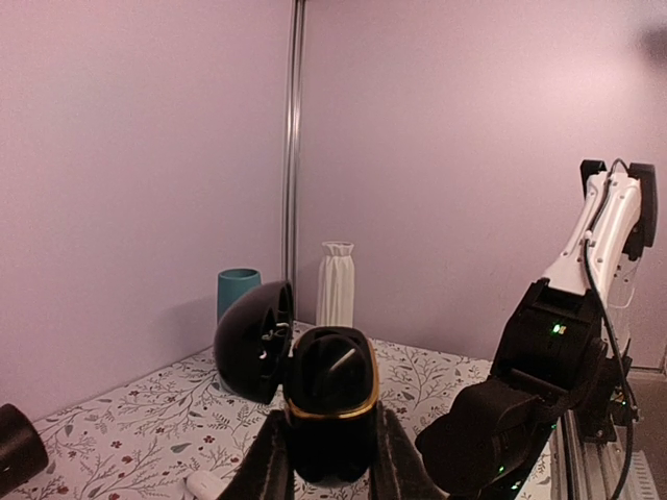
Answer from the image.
point <324, 100> z distance from camera: 88.9cm
the open charging case near <331, 401> camera depth: 6.9cm
distance from camera to point <521, 103>: 66.5cm
the open charging case near <331, 401> → point <324, 100> length: 91.9cm
depth order point <291, 269> vs point <127, 31> - farther: point <291, 269>
lens-to-point <243, 131> distance: 78.5cm
point <435, 302> distance to camera: 81.7cm
point <315, 71> depth estimate: 89.1cm
